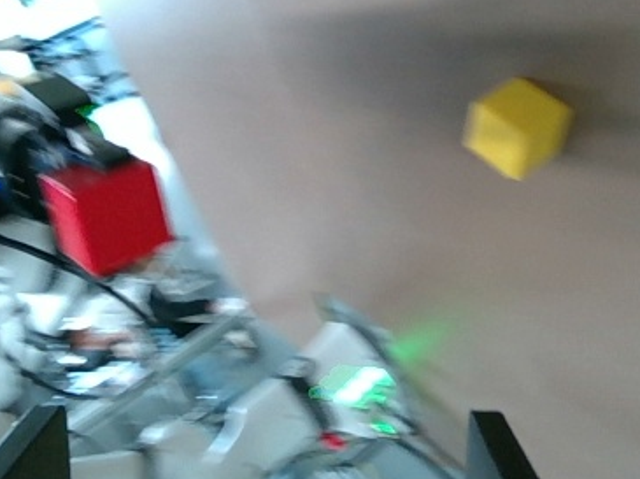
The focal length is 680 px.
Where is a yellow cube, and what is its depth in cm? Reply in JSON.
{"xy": [519, 128], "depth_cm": 49.5}
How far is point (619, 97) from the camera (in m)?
0.470
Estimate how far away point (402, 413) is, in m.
1.143
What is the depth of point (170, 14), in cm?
112.8
